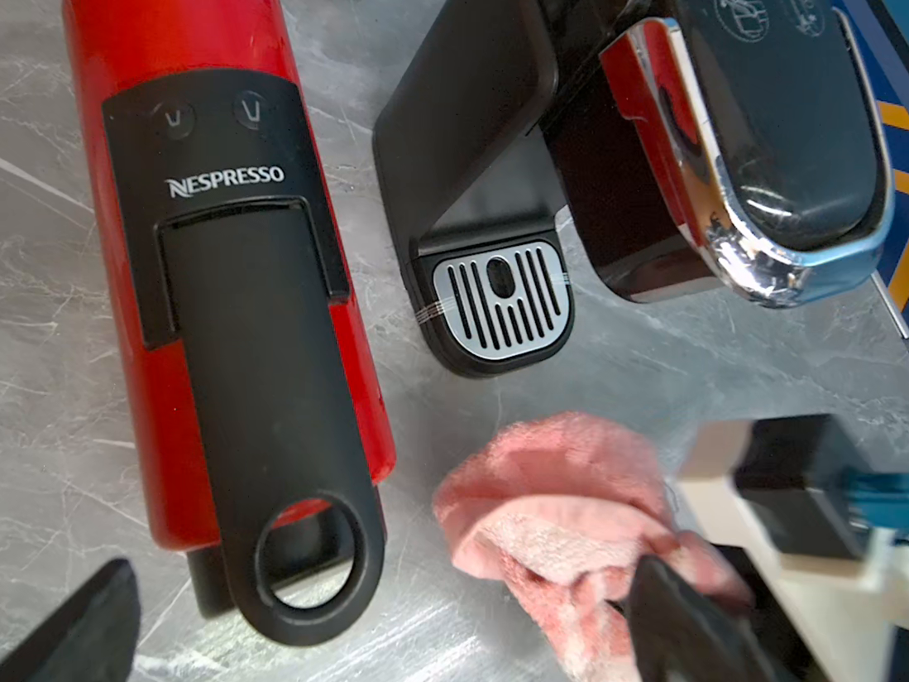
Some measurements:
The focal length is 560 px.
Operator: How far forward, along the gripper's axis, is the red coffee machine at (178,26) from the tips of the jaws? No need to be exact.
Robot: Along where the gripper points, the separation between its tips and the red coffee machine at (178,26) is 13 centimeters.
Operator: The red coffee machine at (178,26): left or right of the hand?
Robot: Relative to the gripper, the red coffee machine at (178,26) is on the left.
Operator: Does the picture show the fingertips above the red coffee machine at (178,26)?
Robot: No.
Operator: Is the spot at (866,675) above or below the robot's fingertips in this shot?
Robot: In the shot, the spot at (866,675) is below the robot's fingertips.
